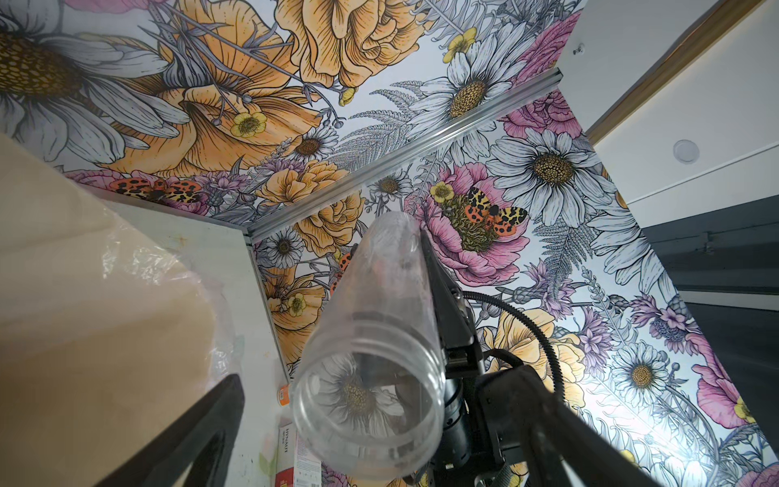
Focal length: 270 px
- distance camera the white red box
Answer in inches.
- about 21.5in
